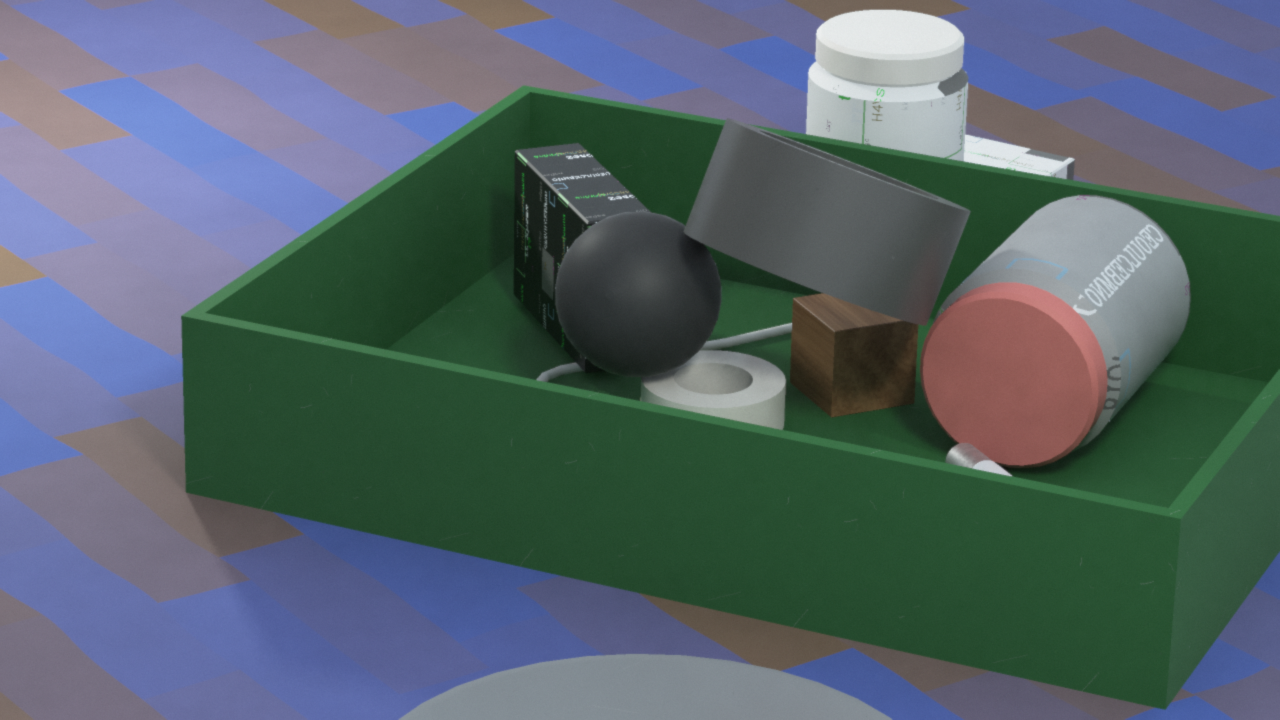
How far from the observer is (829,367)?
1660 mm

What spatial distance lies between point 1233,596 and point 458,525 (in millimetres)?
292

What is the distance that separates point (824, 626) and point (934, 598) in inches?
1.84

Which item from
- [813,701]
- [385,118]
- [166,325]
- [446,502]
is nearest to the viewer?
[813,701]

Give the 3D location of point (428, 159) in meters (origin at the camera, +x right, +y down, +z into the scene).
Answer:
(-0.090, -0.085, 1.727)

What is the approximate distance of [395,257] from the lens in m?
1.713

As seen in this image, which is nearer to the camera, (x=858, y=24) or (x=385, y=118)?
(x=858, y=24)

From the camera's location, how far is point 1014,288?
159.3 centimetres

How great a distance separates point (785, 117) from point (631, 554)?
1.740 ft

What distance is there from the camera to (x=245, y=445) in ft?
5.162

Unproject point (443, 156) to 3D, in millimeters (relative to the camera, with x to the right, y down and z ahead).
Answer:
(-84, -87, 1738)

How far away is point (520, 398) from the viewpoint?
1.512 metres

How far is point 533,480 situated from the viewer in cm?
152.3

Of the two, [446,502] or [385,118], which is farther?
[385,118]

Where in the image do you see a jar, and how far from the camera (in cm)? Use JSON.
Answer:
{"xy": [1055, 331], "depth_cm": 158.4}

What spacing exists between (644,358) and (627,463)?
11.8cm

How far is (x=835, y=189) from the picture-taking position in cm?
155.8

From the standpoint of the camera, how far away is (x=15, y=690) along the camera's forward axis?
1440 millimetres
